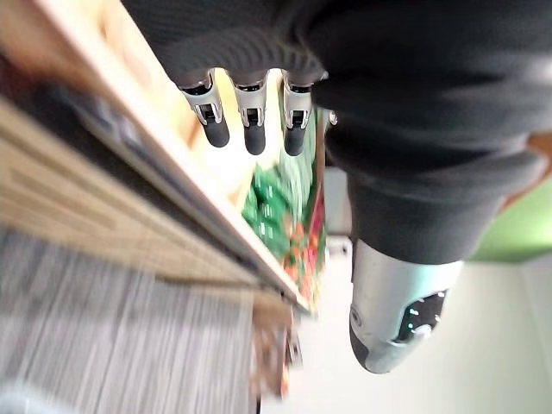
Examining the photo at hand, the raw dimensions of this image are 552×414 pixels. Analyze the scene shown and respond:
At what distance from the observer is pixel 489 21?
0.04m

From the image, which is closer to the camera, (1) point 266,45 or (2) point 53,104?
(1) point 266,45

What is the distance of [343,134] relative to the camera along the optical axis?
7.2 cm

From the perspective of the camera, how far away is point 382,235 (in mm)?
82

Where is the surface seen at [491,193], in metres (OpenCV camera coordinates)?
(0.048, -0.005, 0.060)

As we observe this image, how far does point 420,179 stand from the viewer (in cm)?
6.1

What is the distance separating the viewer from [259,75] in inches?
4.84

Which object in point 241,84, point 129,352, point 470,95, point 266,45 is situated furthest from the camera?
point 129,352

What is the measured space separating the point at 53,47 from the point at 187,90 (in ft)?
0.34

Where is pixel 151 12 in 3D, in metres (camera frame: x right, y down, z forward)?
(-0.036, -0.055, 0.070)

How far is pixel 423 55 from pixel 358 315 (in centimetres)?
10.5

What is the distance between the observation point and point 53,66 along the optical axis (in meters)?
0.17

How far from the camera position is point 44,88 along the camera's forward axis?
0.18 m

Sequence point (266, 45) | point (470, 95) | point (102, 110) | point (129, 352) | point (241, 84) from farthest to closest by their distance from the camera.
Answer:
point (129, 352) → point (102, 110) → point (241, 84) → point (266, 45) → point (470, 95)

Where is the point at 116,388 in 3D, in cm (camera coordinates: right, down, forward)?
(-53.7, 55.8, 83.8)

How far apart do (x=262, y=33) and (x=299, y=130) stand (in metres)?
0.10

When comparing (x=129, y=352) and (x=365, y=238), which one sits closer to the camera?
(x=365, y=238)

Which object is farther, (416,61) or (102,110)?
(102,110)

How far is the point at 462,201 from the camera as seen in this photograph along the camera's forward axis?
0.06 meters

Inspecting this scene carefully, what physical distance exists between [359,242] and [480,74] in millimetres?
59

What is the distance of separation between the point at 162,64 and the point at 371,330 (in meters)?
0.14

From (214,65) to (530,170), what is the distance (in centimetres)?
9.4

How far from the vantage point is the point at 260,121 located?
0.554 feet
